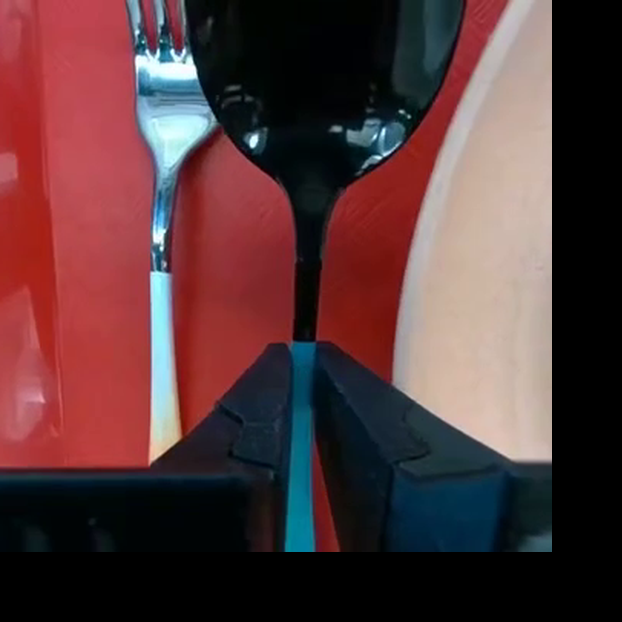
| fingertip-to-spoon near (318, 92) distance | 0.05 m |
